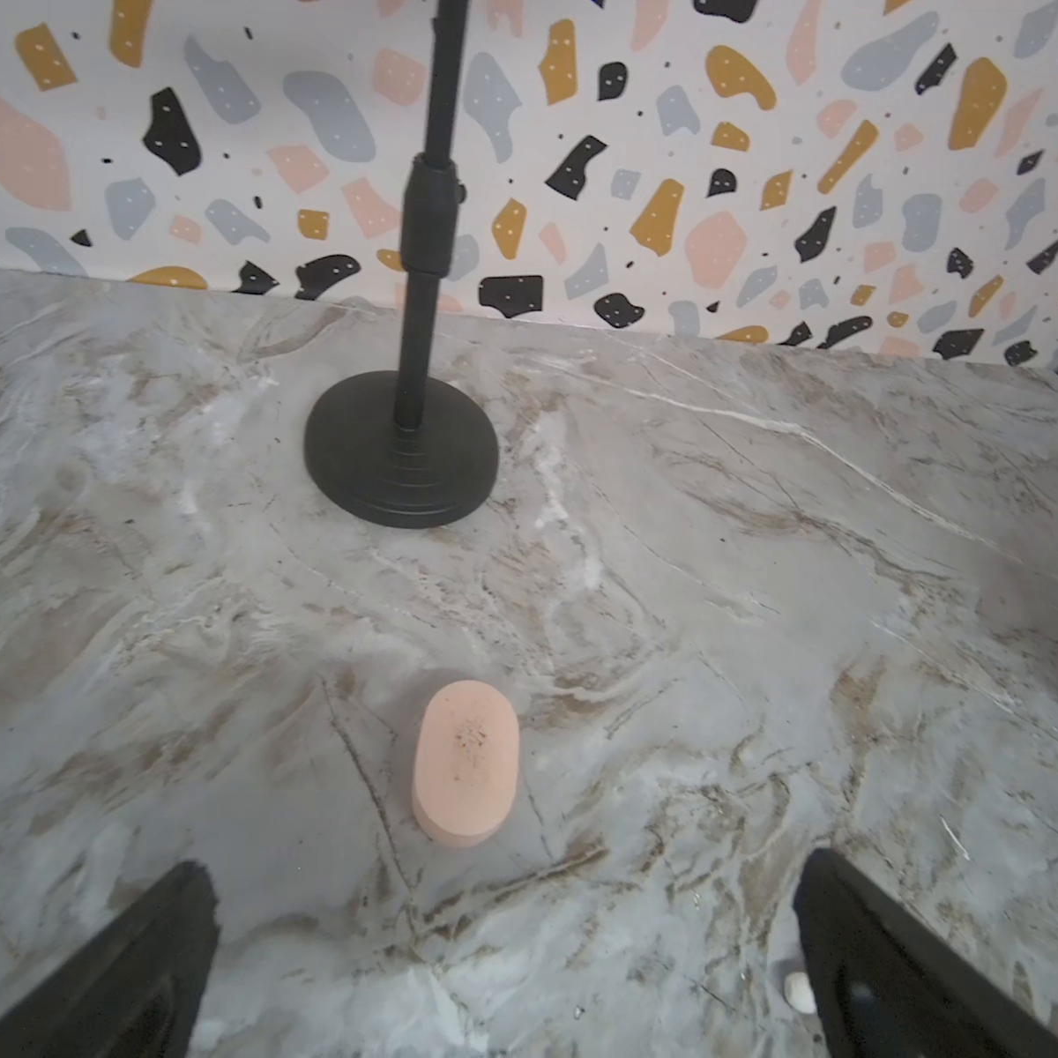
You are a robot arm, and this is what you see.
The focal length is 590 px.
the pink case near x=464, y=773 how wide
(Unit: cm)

roughly 4.1cm

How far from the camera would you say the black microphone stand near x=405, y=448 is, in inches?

roughly 13.3in

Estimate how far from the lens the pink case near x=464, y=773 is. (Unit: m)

roughly 0.227m

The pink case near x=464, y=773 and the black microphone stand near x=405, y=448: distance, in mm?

roughly 180mm

